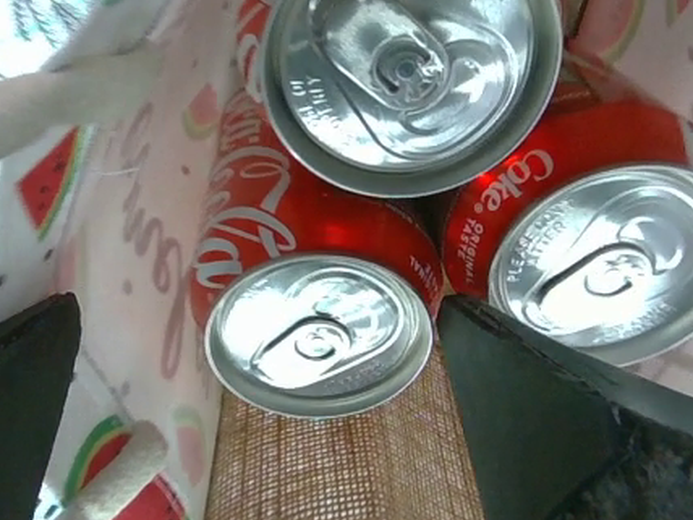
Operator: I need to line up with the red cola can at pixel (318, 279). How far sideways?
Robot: 0.5in to the right
